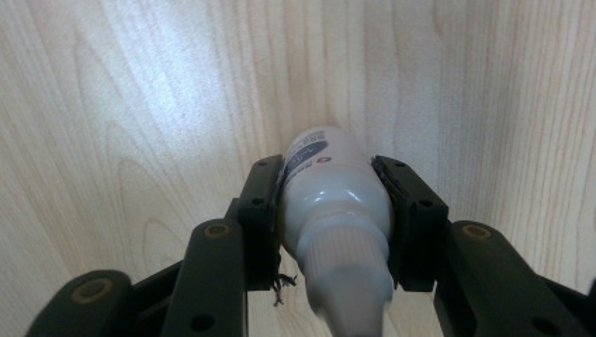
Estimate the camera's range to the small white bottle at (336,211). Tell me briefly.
Maybe 7.2 centimeters.
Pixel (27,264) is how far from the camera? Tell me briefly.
About 14.1 centimeters from the camera.
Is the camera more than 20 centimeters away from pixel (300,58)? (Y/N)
N
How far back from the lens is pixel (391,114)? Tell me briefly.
Roughly 12.5 centimeters.
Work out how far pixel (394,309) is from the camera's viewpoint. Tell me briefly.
I'd say 17.1 centimeters.
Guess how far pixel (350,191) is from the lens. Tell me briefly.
7.6 centimeters.
